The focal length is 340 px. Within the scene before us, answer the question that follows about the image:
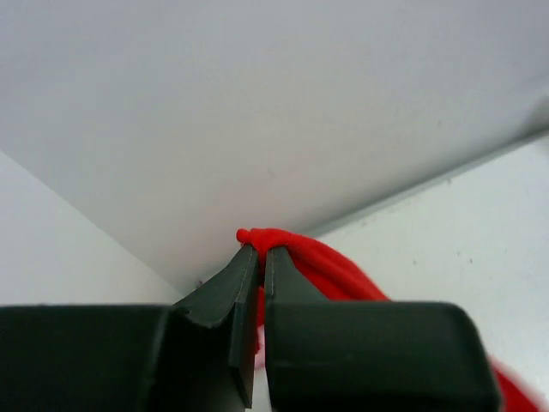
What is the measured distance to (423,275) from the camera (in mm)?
694

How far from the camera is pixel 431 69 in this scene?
0.64m

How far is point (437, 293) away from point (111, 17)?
721mm

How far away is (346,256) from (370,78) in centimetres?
38.4

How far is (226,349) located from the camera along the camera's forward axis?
0.209ft

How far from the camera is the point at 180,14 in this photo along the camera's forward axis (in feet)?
1.53

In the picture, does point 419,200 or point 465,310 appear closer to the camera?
point 465,310

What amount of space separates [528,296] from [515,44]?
482 millimetres

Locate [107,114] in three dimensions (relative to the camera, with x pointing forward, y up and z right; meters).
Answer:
(0.541, 0.156, -0.275)

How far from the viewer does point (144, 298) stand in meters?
0.74

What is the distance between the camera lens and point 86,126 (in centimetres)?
54.6

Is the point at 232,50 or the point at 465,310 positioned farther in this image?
the point at 465,310

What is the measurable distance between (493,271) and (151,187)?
69.5 centimetres

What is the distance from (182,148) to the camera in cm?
62.2

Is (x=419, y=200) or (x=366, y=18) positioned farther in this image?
(x=419, y=200)

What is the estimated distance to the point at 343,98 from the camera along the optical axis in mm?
633

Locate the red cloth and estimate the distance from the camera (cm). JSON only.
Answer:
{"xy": [300, 257], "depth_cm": 14.8}

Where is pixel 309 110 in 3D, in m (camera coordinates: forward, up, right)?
(0.633, 0.189, 0.061)
